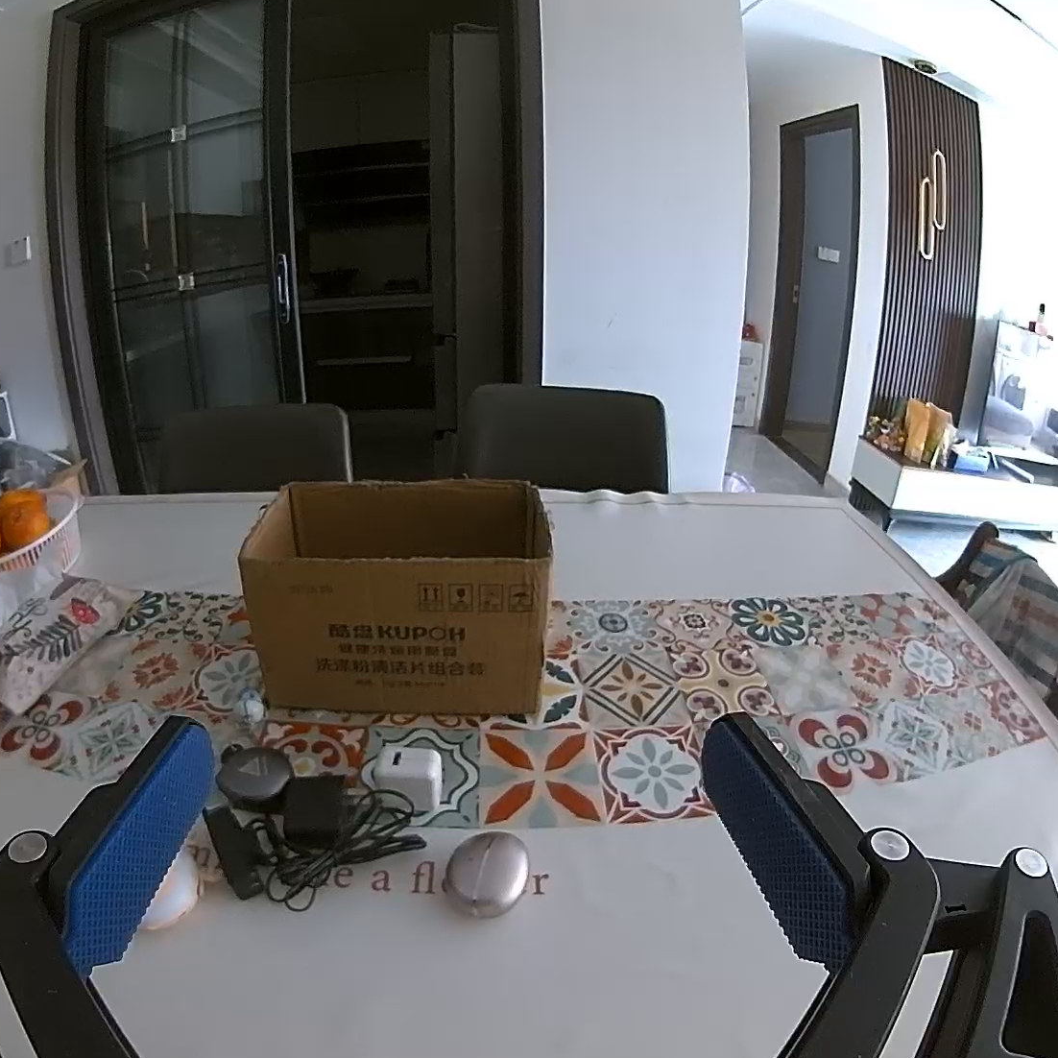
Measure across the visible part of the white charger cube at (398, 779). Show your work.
Physical span ≈ 4.6 cm
Edges: (374, 779), (442, 779)
Span in pixels = 442 − 374 = 68 px
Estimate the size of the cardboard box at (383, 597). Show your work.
Physical span ≈ 22.6 cm
Edges: (245, 597), (548, 597)
Span in pixels = 548 − 245 = 303 px
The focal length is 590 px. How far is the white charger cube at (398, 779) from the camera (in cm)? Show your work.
Depth = focal length × physical span / span in pixels = 590 × 4.6 / 68 = 39.9 cm
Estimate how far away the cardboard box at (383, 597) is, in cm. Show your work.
Depth = focal length × physical span / span in pixels = 590 × 22.6 / 303 = 44.0 cm
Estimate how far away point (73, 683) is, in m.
0.507
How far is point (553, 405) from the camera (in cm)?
102.7
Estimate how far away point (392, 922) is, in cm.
32.0
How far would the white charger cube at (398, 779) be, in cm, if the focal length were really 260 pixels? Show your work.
Depth = focal length × physical span / span in pixels = 260 × 4.6 / 68 = 17.6 cm
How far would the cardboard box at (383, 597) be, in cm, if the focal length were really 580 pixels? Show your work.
Depth = focal length × physical span / span in pixels = 580 × 22.6 / 303 = 43.3 cm
